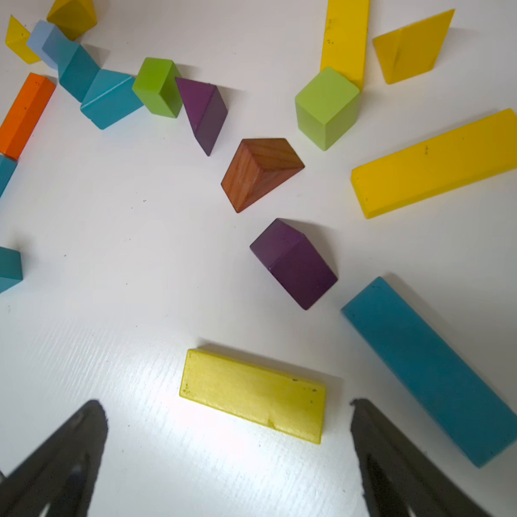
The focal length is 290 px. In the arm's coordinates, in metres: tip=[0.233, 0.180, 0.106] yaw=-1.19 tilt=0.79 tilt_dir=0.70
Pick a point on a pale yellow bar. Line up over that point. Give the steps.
Pale yellow bar: pixel (253, 393)
Where the gripper would land: (267, 384)
Offset right in the picture ≈ -0.009 m
Offset up in the picture ≈ -0.005 m
Picture right, in the arm's axes = (cos(yaw), sin(yaw)) = (cos(-1.19), sin(-1.19)) = (0.372, -0.928)
Picture up, in the arm's axes = (-sin(yaw), cos(yaw)) = (0.928, 0.372)
Move = offset right × picture right + offset up × picture up = -0.009 × (0.372, -0.928) + (-0.005) × (0.928, 0.372) = (-0.008, 0.006) m
New position = tip + move = (0.233, 0.180) + (-0.008, 0.006) = (0.225, 0.186) m
Distance to move = √((-0.008)² + 0.006²) = 0.010 m
Lined up before moving (within 0.02 m)? 0.010 < 0.02, so yes
